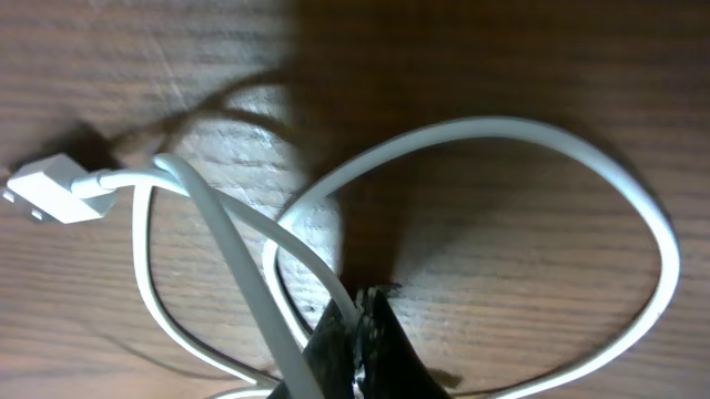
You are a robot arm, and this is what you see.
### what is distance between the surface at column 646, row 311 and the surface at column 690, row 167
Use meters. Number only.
0.043

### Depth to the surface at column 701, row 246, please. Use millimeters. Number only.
77

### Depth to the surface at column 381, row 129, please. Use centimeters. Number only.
6.6

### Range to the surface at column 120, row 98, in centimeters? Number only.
6.7

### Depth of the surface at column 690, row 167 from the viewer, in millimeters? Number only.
66

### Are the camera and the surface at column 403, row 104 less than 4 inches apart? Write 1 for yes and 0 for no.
1

